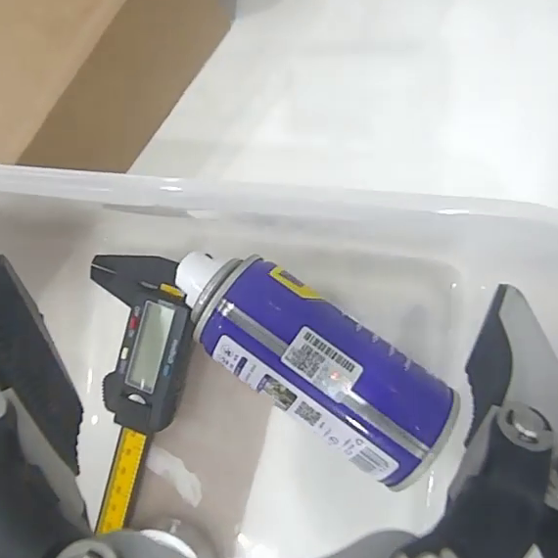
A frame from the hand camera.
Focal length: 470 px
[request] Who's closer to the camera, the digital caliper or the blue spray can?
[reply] blue spray can
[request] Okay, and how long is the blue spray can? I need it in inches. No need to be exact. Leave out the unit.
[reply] 5
